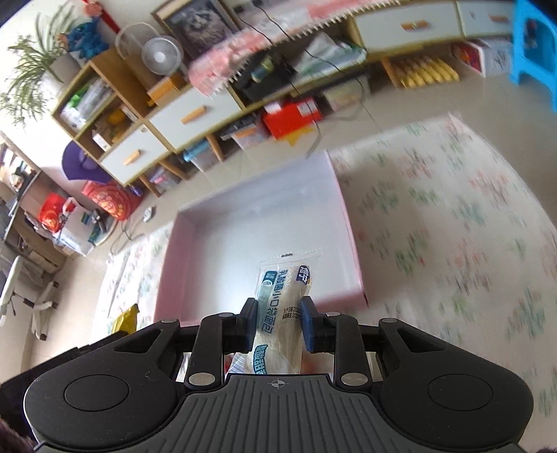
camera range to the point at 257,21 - 74.4 cm
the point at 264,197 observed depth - 38.0 cm
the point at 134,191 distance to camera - 130.3 cm
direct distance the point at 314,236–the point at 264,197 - 11.0 cm
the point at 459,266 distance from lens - 21.2 cm
